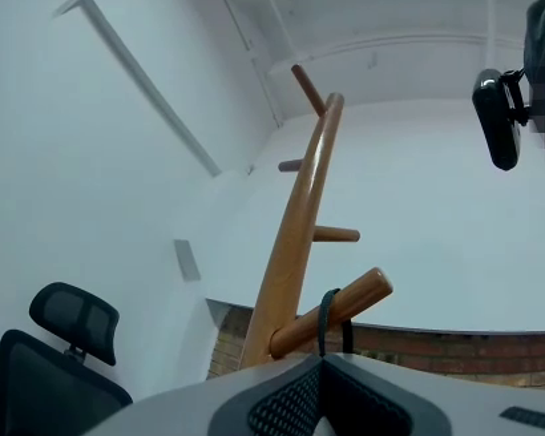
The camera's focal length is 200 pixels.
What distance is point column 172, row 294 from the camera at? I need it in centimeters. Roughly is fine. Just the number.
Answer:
91
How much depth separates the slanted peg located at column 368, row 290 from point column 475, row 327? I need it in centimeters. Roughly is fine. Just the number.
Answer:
26
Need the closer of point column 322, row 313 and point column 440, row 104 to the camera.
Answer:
point column 322, row 313
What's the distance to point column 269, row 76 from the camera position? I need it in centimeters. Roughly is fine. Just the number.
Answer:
162
